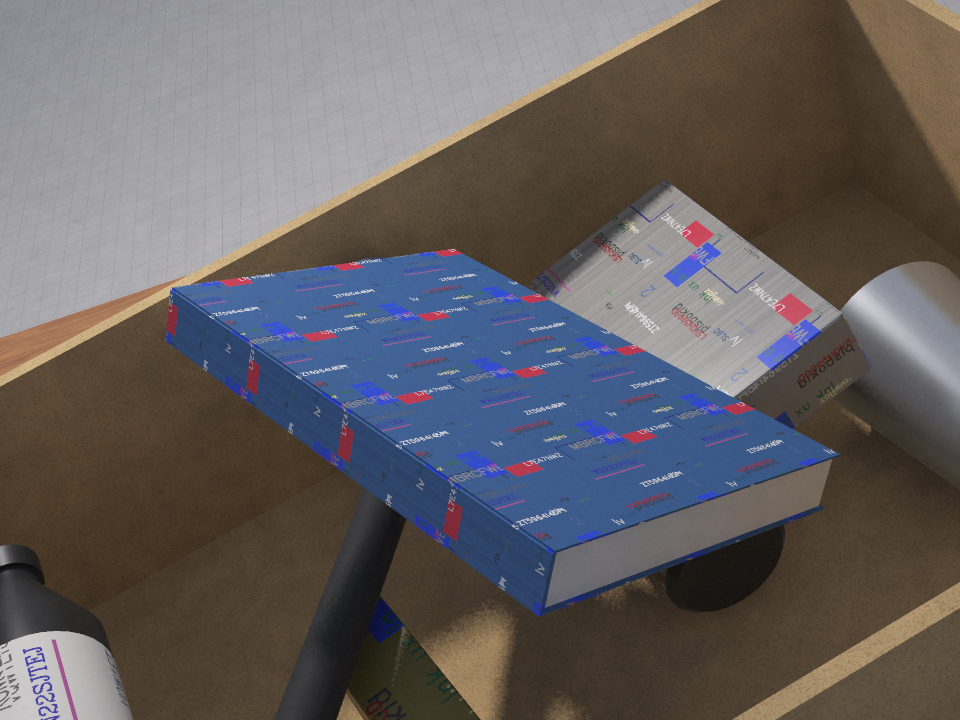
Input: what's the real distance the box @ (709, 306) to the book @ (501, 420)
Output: 172 millimetres.
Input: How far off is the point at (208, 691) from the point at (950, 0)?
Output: 2169 millimetres.
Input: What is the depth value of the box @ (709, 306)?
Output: 708 millimetres.
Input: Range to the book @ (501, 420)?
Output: 579 millimetres.
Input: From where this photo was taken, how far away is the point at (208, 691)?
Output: 790 millimetres.
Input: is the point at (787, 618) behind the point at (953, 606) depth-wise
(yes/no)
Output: Yes.
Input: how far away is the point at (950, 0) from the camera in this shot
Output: 2559 millimetres.
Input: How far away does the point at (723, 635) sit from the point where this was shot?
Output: 717 millimetres.
